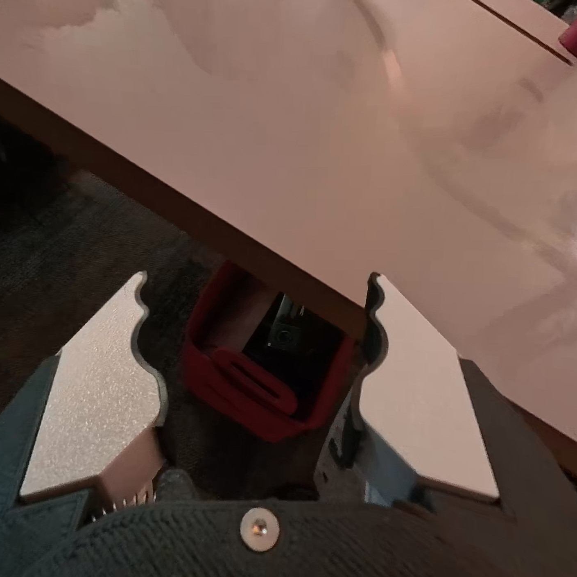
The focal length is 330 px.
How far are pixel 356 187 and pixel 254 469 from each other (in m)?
0.769

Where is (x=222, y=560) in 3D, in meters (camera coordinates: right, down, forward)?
(-0.009, 0.038, 0.044)

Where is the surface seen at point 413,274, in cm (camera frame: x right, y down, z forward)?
(8.1, -0.9, 22.6)

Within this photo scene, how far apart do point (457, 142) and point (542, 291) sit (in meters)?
0.152

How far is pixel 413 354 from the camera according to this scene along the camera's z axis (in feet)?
0.296

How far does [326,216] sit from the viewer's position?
0.731 feet

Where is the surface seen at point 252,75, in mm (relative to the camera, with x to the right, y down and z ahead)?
(-30, -166, 262)

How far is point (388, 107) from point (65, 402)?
335 millimetres

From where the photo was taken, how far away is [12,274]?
2.556 feet

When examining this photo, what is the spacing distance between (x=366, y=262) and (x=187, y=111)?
0.155 m

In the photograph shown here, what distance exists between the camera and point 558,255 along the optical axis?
0.972 feet

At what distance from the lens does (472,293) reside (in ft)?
0.782

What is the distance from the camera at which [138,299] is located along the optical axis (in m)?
0.105

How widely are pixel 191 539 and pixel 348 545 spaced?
23 mm

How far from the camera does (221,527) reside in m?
0.048

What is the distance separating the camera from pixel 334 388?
0.695 m

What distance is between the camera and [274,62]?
11.02 inches
